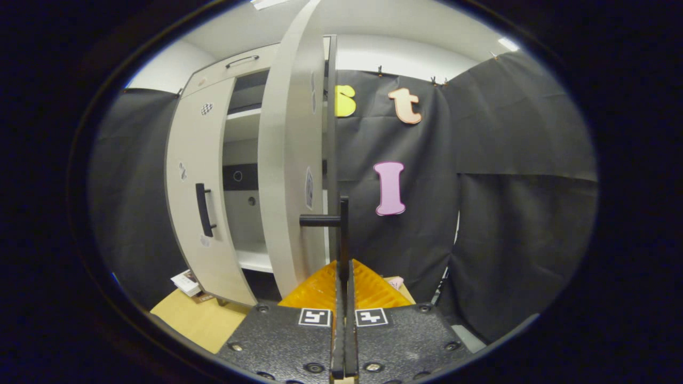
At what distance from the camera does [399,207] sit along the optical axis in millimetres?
243

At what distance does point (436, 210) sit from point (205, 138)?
303 mm

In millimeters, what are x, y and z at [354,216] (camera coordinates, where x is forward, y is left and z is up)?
(250, -17, -35)

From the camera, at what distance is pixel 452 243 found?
248 millimetres

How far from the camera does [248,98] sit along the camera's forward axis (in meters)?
0.13

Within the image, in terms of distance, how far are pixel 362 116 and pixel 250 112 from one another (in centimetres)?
17.9

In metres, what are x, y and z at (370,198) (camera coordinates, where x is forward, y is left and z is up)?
(0.244, -0.040, -0.004)

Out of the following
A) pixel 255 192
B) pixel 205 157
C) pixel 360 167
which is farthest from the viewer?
pixel 360 167

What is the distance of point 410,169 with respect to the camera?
9.34 inches

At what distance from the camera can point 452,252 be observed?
0.814 ft

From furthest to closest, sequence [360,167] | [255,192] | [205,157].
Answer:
1. [360,167]
2. [255,192]
3. [205,157]

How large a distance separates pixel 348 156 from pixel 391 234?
151 mm

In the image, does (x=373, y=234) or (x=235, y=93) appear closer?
(x=235, y=93)

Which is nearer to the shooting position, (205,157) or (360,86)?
(205,157)

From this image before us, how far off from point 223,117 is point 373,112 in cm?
20.7

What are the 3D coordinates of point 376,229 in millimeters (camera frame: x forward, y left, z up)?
(253, -51, -57)

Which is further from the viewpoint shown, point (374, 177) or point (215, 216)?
point (374, 177)

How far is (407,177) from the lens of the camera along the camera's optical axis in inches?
9.40

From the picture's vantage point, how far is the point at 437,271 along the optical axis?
26.0 cm

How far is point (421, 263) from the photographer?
261mm

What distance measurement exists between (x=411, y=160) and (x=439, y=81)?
22.5 centimetres

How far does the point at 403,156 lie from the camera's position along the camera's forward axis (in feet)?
0.77

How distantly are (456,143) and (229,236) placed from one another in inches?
12.91
